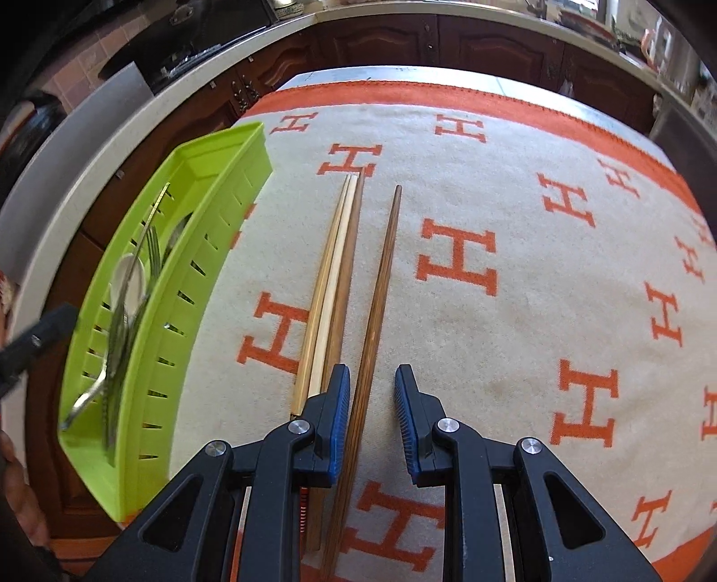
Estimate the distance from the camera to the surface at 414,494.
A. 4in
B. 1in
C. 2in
A

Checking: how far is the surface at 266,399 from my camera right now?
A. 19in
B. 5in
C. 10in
B

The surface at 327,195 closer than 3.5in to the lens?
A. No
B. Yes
A

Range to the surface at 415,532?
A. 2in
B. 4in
B

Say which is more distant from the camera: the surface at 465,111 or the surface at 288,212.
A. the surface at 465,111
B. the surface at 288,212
A

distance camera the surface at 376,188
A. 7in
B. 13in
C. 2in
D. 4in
A

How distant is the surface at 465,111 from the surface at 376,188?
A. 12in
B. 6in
B

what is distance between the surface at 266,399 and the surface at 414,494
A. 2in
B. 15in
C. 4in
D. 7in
C

